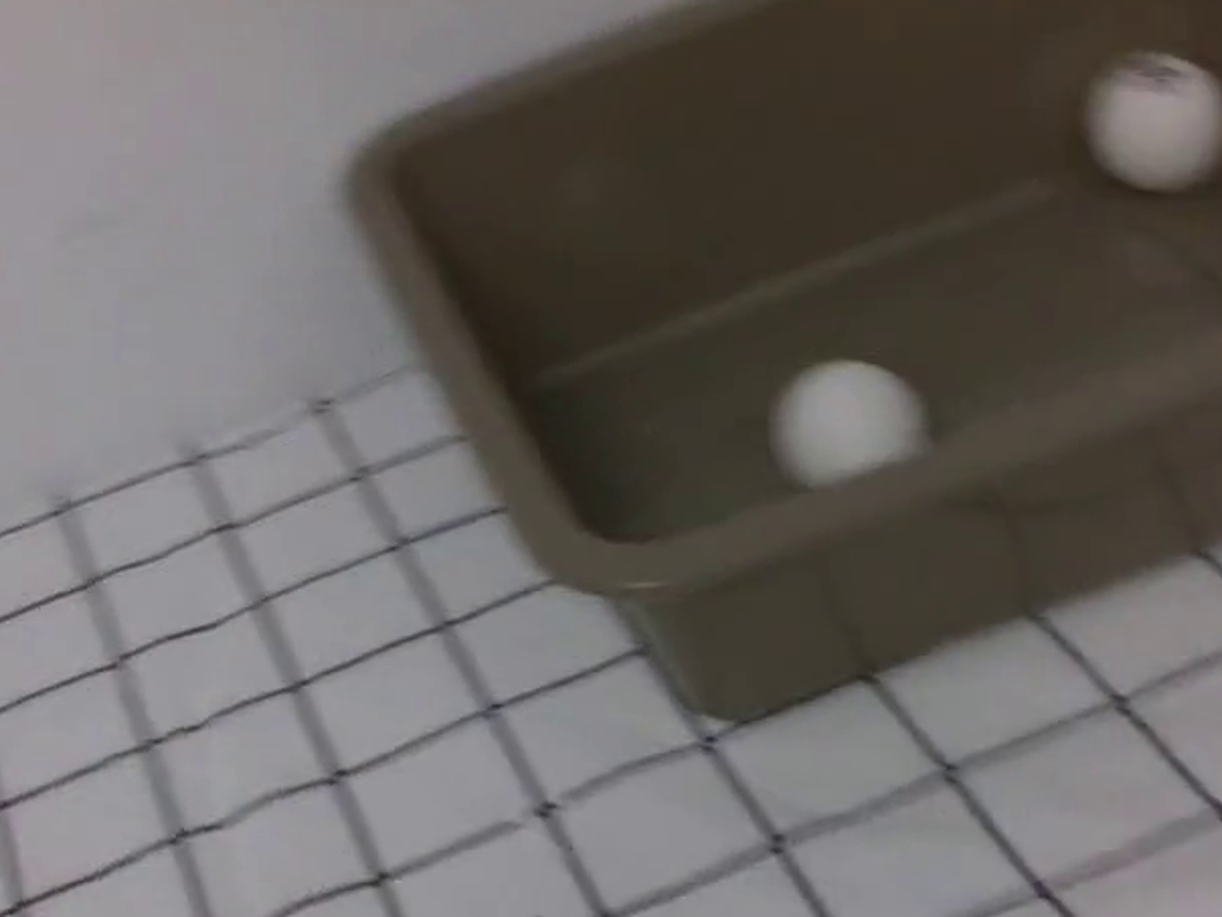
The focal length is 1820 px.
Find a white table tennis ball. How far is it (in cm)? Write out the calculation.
Location: (1158, 108)
Opposite edges: (1160, 53), (1160, 191)
Size in pixels = 191 - 53 = 138 px
Physical size ~ 4.3 cm
Distance = focal length * physical size / size in pixels = 1820 * 4.3 / 138 = 56.7 cm
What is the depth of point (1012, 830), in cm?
44.4
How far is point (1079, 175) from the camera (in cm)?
60.3
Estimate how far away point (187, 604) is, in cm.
57.0
